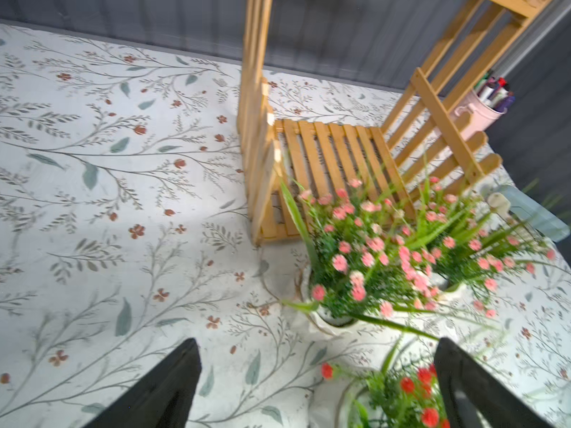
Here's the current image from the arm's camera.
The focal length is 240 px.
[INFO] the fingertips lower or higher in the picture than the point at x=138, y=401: higher
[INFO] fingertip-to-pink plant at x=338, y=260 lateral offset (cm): right: 1.7
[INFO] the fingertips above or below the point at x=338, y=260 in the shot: below
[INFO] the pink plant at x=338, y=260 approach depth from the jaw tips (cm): 8.4
